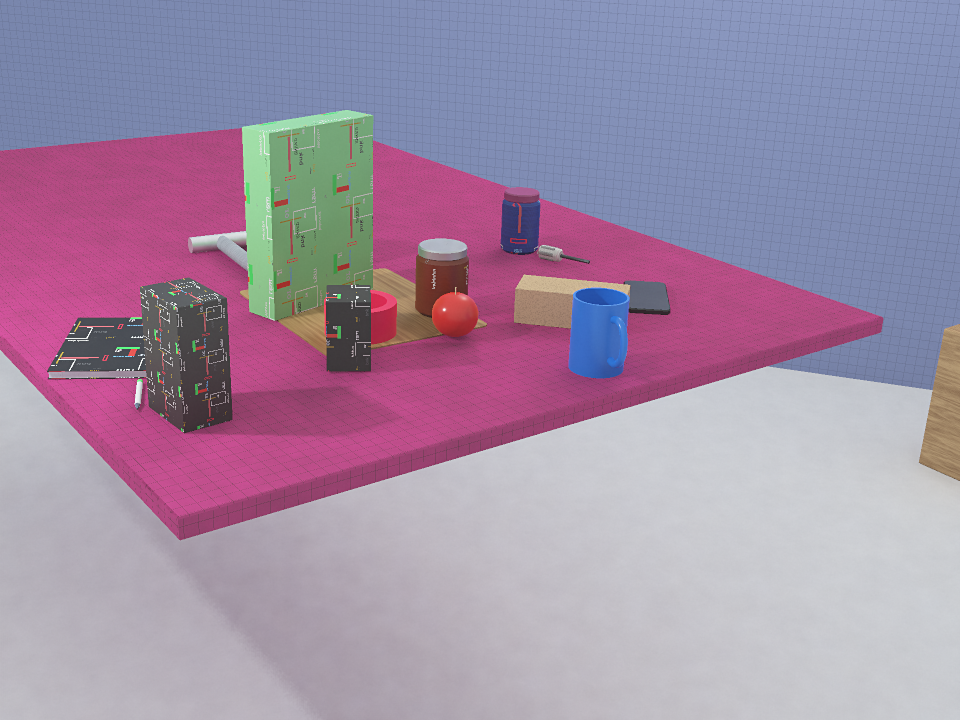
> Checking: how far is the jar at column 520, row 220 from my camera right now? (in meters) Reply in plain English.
Depth: 2.09 metres.
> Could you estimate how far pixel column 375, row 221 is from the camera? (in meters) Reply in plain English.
Around 2.29 metres.
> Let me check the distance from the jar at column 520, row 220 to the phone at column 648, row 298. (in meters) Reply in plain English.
Estimated: 0.31 metres.
